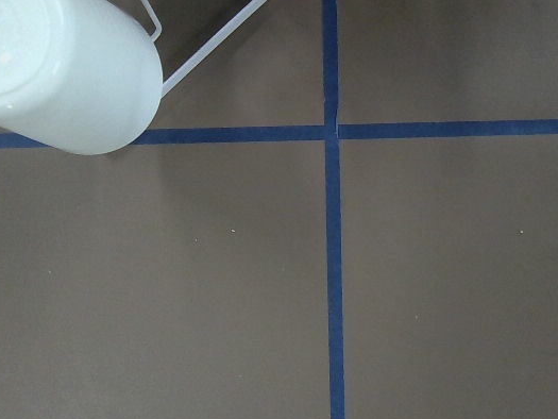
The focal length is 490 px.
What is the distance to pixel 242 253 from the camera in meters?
0.334

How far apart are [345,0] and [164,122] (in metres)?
0.143

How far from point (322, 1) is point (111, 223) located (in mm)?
203

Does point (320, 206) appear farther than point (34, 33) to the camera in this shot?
Yes

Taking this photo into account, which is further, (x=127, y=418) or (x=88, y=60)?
(x=127, y=418)

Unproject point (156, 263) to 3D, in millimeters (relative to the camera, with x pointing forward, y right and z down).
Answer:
(336, -82, 36)

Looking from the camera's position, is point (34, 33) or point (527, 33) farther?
point (527, 33)

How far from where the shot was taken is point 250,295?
0.335 m

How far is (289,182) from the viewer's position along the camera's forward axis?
1.085ft

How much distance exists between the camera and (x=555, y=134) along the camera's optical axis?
323 mm

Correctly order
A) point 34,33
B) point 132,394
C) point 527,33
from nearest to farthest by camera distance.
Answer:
point 34,33, point 527,33, point 132,394

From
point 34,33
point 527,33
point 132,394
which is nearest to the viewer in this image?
point 34,33

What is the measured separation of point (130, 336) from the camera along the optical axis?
0.339m

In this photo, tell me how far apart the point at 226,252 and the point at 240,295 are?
3.0 cm

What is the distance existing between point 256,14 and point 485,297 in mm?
242

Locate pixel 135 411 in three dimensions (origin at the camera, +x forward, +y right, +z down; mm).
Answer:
(342, -99, 139)

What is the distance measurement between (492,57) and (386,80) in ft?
0.232

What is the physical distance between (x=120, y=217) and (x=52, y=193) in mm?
48

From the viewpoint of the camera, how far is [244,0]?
32.5 centimetres

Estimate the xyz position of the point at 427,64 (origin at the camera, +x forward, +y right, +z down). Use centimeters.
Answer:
(32.4, 9.8, -9.5)

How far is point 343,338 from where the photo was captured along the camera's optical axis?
334mm

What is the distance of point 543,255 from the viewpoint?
0.326 metres

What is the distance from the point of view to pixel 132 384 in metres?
0.341
